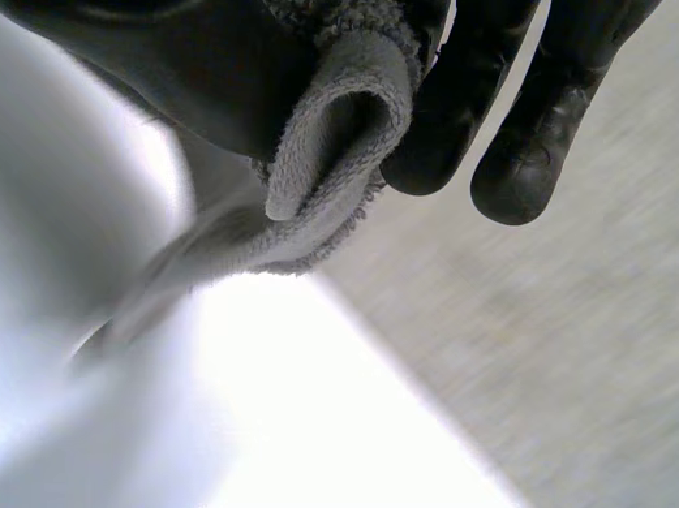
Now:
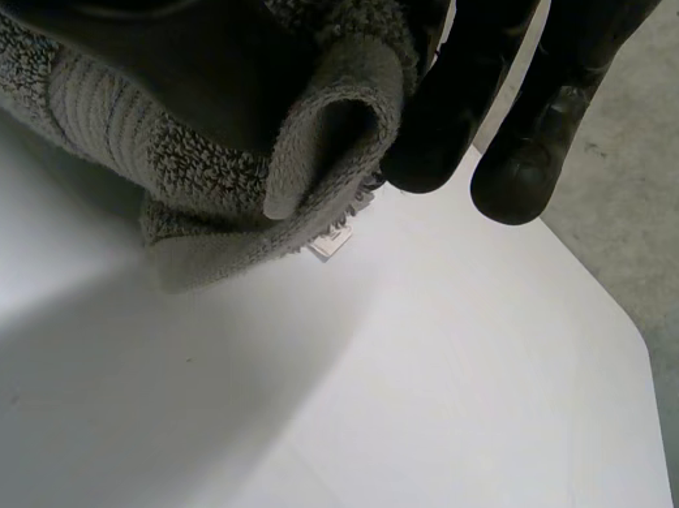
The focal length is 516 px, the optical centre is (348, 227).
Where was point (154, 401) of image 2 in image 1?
out of view
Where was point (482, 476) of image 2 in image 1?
out of view
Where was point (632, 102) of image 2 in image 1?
[513, 299]
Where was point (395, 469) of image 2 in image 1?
out of view
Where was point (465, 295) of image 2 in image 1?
out of view
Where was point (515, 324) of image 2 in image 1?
out of view
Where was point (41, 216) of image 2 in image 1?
out of view
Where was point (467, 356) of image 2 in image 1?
out of view
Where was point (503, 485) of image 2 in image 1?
out of view
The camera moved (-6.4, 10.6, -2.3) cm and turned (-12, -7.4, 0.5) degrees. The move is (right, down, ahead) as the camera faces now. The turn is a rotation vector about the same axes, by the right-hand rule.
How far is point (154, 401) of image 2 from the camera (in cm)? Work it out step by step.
Same point in image 1: out of view, so can't triangulate
Depth by eye: about 18.9 cm
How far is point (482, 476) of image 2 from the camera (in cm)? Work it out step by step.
Same point in image 1: out of view, so can't triangulate
Depth by eye: about 28.1 cm
